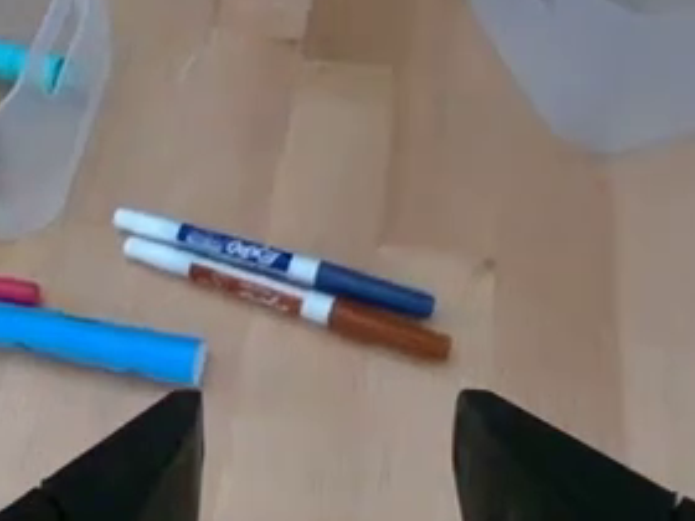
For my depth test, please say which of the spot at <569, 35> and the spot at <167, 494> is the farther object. the spot at <569, 35>
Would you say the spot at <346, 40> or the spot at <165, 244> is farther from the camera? the spot at <346, 40>
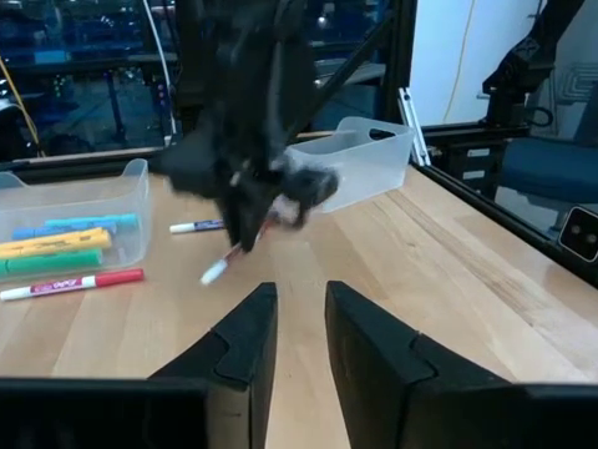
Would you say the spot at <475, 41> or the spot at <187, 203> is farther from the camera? the spot at <475, 41>
